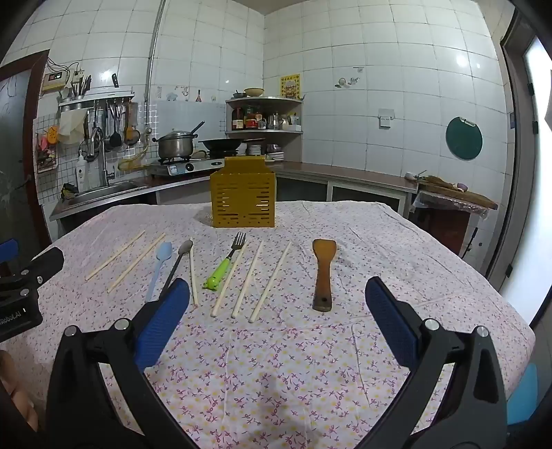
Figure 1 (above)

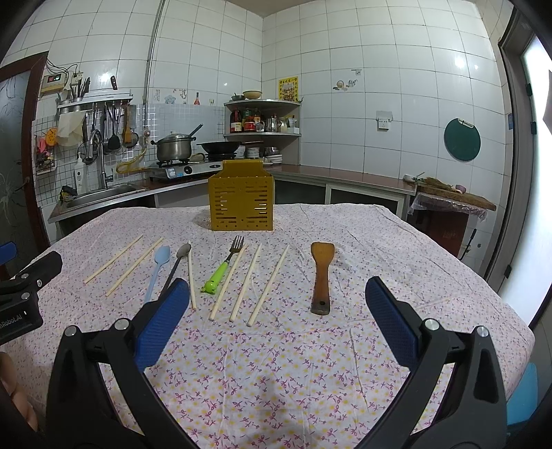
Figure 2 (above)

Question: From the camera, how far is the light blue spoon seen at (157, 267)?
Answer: About 0.334 meters

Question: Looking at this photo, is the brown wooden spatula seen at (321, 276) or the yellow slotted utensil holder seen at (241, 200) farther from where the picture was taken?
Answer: The yellow slotted utensil holder

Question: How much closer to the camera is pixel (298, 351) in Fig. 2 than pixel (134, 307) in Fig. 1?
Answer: 0.033 meters

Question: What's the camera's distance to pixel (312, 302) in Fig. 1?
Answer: About 0.270 meters

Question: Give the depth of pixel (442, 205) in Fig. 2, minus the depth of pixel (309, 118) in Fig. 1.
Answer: -0.897 meters

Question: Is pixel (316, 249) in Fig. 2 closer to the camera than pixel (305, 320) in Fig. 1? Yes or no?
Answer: No

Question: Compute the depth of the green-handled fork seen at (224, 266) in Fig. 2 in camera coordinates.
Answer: About 0.349 meters

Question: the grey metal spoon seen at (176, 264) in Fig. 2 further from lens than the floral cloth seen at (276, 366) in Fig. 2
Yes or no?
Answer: Yes

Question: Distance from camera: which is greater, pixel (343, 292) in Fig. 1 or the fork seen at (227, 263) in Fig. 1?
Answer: The fork seen at (227, 263) in Fig. 1

